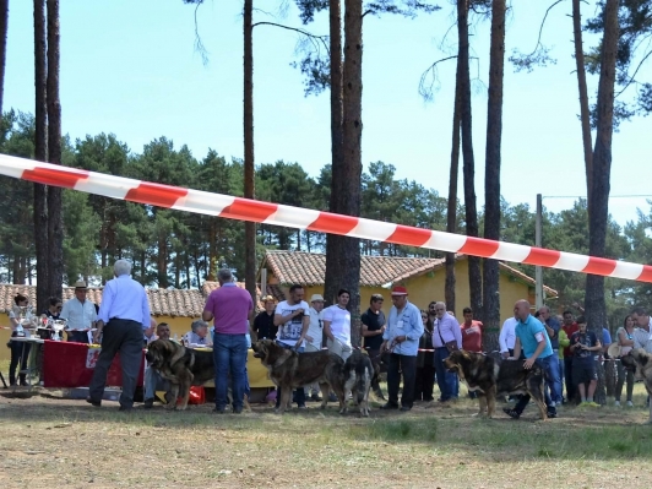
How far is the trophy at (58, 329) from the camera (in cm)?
1553.9
